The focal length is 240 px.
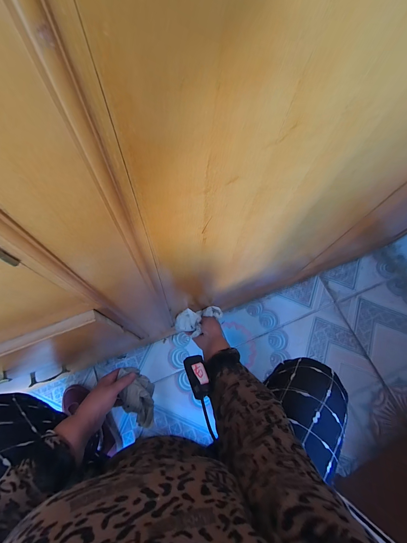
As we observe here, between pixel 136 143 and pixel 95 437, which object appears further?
pixel 95 437

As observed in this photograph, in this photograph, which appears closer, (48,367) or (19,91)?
(19,91)

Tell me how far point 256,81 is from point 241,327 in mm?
738

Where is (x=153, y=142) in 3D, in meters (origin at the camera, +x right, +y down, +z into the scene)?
(-0.028, -0.071, 0.135)

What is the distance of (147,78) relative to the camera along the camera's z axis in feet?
0.342

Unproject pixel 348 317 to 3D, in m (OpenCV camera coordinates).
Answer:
(0.487, 0.154, 0.819)

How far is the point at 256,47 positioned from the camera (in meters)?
0.110

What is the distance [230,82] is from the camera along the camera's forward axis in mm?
120

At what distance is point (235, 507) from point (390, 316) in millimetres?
867

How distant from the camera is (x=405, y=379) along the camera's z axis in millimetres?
747

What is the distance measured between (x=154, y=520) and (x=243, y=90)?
318 mm

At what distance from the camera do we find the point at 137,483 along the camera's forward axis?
23.5cm

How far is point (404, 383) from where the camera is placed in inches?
29.26

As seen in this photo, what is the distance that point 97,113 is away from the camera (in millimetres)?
109

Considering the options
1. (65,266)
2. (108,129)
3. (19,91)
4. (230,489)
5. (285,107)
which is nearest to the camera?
(19,91)

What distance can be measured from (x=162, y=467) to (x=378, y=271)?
0.937m

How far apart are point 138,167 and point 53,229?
7.0 cm

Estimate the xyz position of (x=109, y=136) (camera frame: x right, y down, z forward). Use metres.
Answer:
(-0.047, -0.067, 0.121)

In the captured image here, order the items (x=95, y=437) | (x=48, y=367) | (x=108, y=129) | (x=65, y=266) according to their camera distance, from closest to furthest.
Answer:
(x=108, y=129) → (x=65, y=266) → (x=95, y=437) → (x=48, y=367)

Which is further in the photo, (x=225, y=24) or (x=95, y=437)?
(x=95, y=437)

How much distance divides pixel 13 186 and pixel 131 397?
41.3cm

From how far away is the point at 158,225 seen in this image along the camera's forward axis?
8.19 inches

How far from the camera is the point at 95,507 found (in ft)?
0.705
